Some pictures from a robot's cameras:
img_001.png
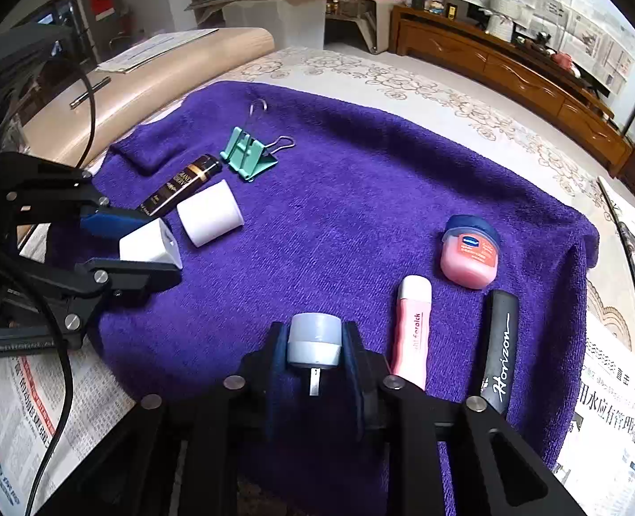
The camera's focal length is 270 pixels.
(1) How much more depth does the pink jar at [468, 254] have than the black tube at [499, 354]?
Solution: 0.021 m.
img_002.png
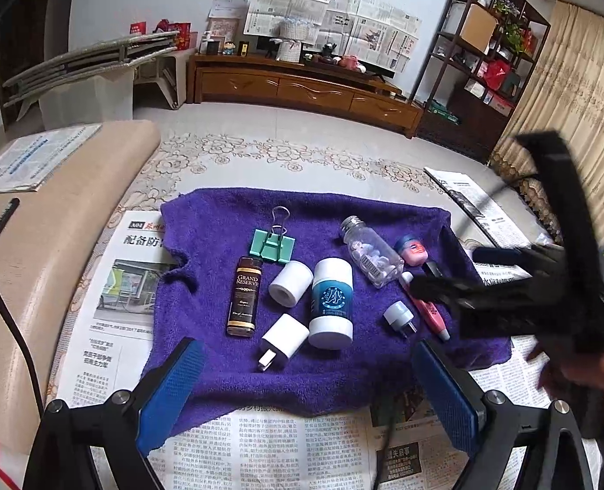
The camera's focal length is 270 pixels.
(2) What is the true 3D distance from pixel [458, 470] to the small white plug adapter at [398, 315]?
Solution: 0.170 m.
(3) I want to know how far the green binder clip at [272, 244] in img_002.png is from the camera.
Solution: 0.267 m.
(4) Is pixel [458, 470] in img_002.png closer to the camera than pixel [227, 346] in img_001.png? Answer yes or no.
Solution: No.
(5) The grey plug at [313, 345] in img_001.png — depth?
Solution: 0.104 m.
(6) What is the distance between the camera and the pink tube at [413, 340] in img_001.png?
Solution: 0.114 m.
